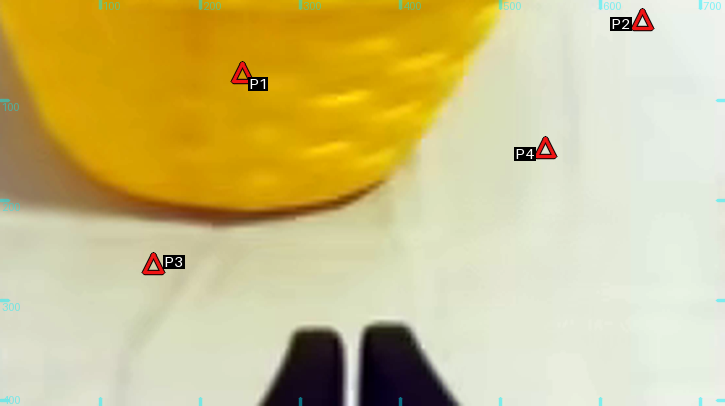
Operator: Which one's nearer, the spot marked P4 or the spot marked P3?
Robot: the spot marked P3
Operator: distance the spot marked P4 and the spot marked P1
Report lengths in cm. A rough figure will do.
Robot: about 17 centimeters
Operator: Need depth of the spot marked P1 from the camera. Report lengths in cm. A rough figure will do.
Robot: about 31 centimeters
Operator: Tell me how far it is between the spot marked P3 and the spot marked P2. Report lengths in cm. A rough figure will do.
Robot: about 29 centimeters
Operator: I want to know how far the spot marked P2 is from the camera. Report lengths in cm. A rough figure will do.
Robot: about 50 centimeters
